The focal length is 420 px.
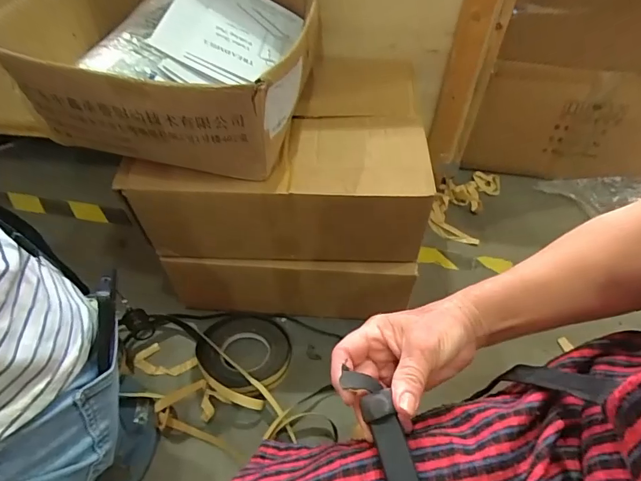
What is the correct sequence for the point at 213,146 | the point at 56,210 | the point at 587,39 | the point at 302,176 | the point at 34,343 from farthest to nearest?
the point at 56,210, the point at 587,39, the point at 302,176, the point at 213,146, the point at 34,343

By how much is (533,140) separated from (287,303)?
2.333 feet

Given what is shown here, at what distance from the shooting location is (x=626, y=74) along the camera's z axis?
864 mm

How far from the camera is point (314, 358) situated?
0.773 meters

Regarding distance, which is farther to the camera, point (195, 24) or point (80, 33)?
point (80, 33)

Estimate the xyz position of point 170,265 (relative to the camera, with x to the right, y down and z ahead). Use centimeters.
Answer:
(-25.8, 4.3, 72.4)

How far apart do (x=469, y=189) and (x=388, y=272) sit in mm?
464

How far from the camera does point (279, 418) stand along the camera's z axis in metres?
0.677

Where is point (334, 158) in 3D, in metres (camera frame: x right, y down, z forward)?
(0.021, -0.125, 0.638)

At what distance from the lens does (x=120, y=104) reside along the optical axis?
490 mm

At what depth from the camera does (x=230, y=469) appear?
2.245 feet

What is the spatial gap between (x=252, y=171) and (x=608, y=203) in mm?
912

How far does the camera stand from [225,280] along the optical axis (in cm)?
73.8

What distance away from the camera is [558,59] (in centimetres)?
85.5

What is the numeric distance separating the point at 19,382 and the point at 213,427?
46.7 centimetres

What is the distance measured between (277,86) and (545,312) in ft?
1.227

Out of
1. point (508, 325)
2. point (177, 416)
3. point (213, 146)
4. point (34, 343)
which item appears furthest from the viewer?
point (177, 416)

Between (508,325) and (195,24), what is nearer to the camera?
(508,325)

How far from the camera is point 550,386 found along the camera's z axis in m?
0.283

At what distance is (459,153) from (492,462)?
2.624 ft

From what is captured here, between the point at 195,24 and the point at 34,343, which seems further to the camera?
the point at 195,24

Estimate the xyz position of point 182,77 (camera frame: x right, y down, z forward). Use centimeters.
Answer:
(-17.5, -20.8, 53.4)

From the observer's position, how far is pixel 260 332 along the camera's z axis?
31.05 inches
